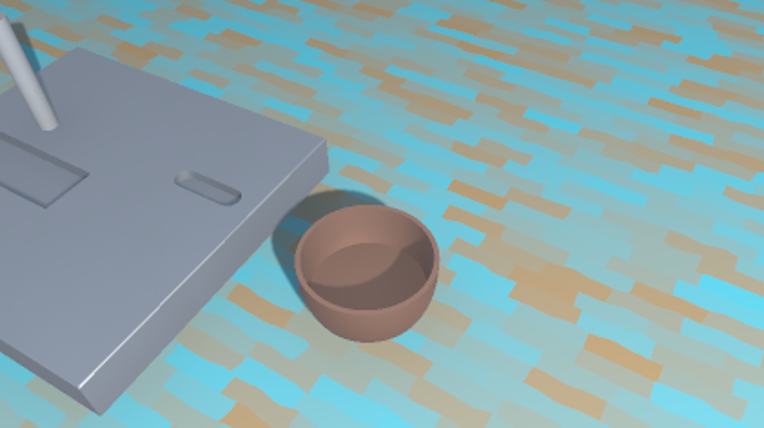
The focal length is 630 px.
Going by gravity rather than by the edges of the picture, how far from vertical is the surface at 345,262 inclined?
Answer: ~90°
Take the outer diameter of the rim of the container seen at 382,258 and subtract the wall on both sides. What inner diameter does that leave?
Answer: ~5 centimeters
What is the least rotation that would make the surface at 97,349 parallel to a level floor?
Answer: ~0°
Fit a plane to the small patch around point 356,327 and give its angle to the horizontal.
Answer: ~85°
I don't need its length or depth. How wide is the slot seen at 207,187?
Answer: ~1 centimeter
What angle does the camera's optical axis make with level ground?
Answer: ~46°
